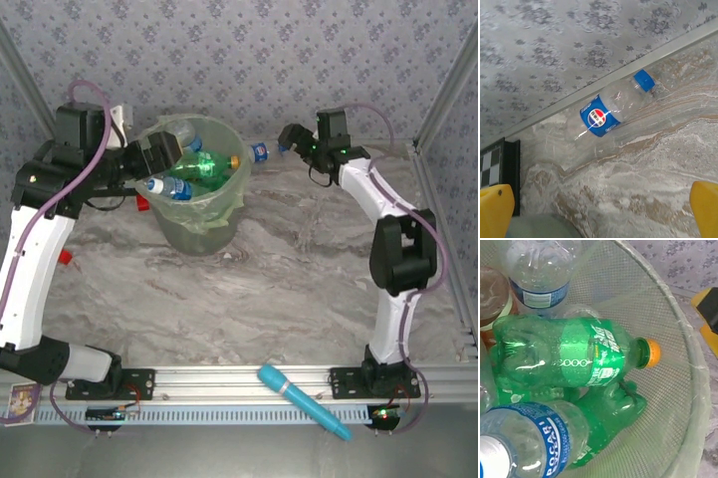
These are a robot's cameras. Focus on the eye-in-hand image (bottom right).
The estimated depth of pixel (562, 255) from the camera is 9 in.
When the bin at (660, 410) and pixel (544, 357) are compared by distance to the camera, the closer is pixel (544, 357).
The distance between the camera and pixel (584, 251) comes out to 12 in.
Going straight from the bin at (660, 410) to pixel (498, 293) covers 8 in.
Pixel (584, 251) and pixel (544, 357) are 5 in apart.
Pixel (640, 270) lies at roughly 12 in from the camera.
The actual distance between pixel (583, 255) and pixel (584, 466) is close to 9 in.
Measured from the camera, pixel (584, 466) is 13 in away.
